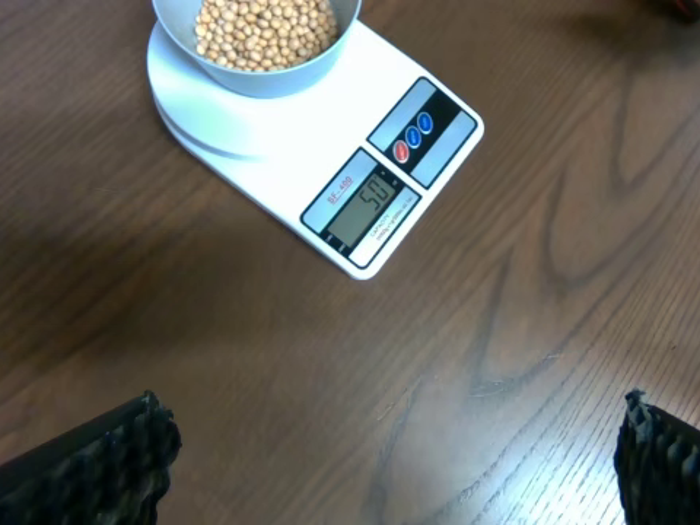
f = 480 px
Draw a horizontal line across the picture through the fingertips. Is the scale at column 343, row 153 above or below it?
The scale at column 343, row 153 appears above the fingertips in the picture.
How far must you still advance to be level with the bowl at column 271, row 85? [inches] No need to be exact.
Around 9 in to go.
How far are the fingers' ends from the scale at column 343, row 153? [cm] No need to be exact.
Around 26 cm, I'd say.
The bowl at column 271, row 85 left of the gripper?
Yep.
